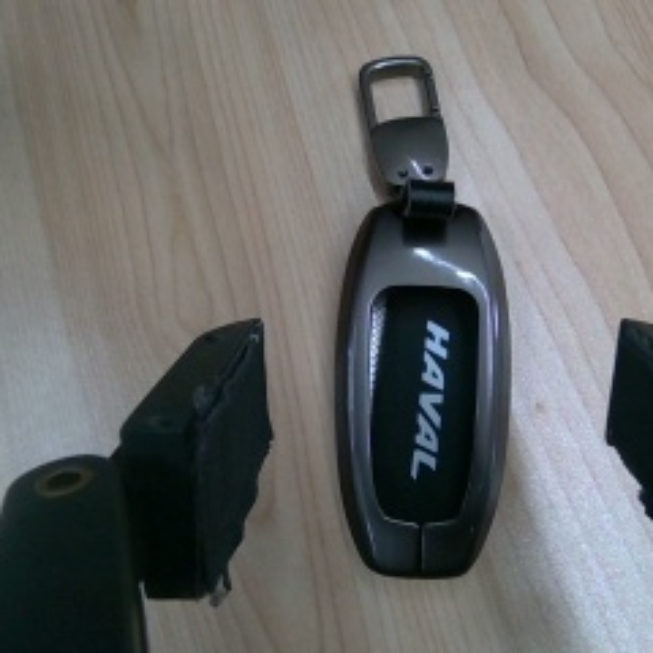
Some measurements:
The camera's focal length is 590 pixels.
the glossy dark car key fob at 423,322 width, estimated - 3.9 cm
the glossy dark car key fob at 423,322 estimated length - 13.6 cm
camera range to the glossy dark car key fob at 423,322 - 14.4 cm
